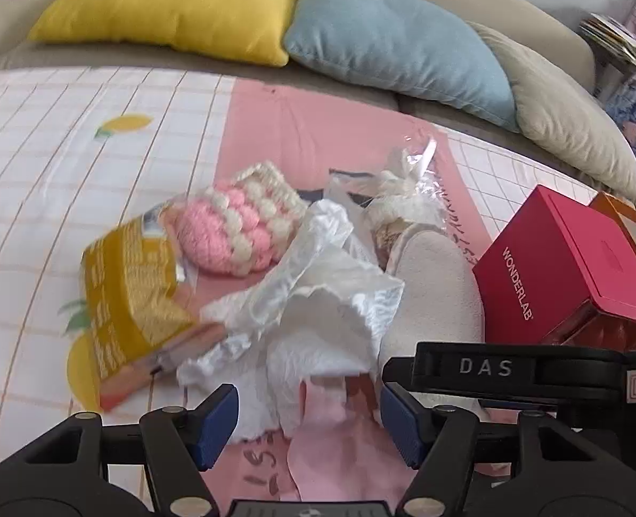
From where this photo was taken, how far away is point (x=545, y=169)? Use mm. approx. 565mm
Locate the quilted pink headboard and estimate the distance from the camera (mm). can't see any quilted pink headboard
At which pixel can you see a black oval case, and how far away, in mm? black oval case not visible
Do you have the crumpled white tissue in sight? yep
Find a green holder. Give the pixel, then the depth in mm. not in the image
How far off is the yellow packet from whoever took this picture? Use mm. approx. 192mm
